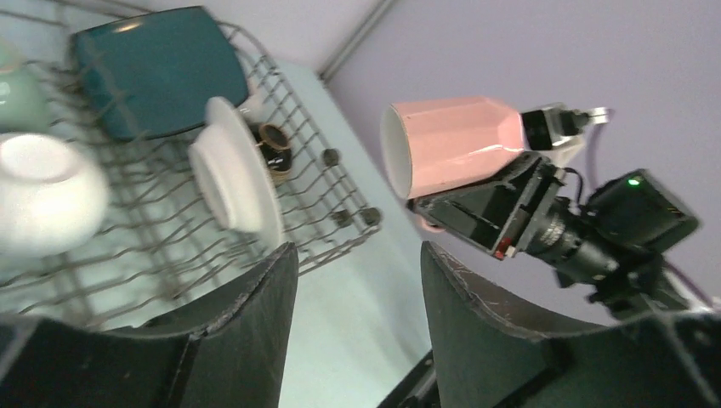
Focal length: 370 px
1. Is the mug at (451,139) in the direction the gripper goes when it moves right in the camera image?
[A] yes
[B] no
[A] yes
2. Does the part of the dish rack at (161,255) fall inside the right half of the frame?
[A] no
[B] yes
[A] no
